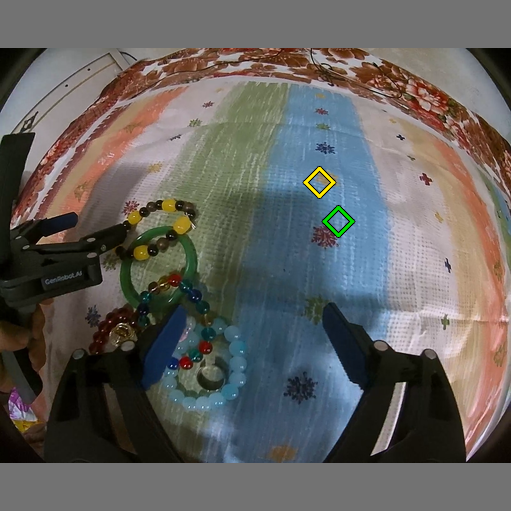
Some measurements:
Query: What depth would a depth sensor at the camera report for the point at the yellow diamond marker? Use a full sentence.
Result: The distance between the lens and the point at the yellow diamond marker is 169 mm.
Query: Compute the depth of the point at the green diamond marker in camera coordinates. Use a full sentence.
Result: Seen from the camera, the point at the green diamond marker lies at a depth of 152 mm.
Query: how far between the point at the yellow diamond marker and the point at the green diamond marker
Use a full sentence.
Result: From the point at the yellow diamond marker to the point at the green diamond marker it is 44 mm.
